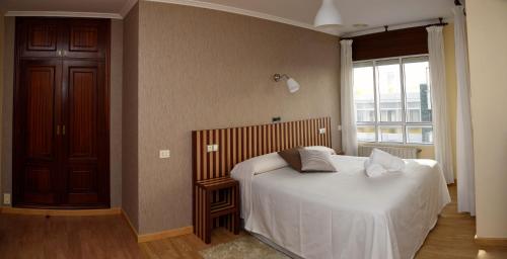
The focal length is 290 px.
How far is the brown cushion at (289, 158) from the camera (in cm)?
353.5
